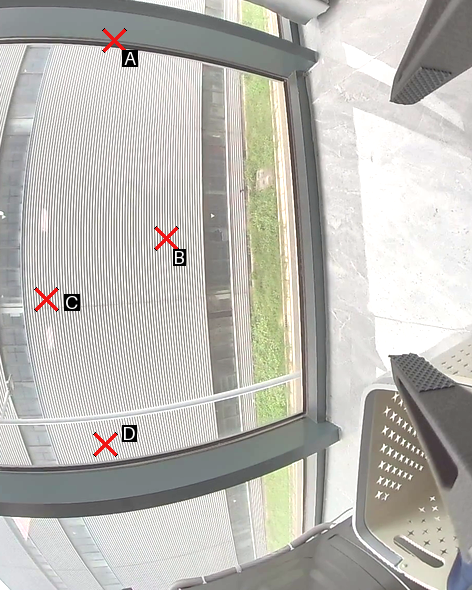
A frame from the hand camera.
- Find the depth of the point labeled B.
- It's 31.7 in away.
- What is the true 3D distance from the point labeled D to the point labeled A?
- They're about 51.9 in apart.
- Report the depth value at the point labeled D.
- It's 31.5 in away.
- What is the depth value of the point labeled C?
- I'd say 27.4 in.
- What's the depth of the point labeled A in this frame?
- Its depth is about 23.8 in.
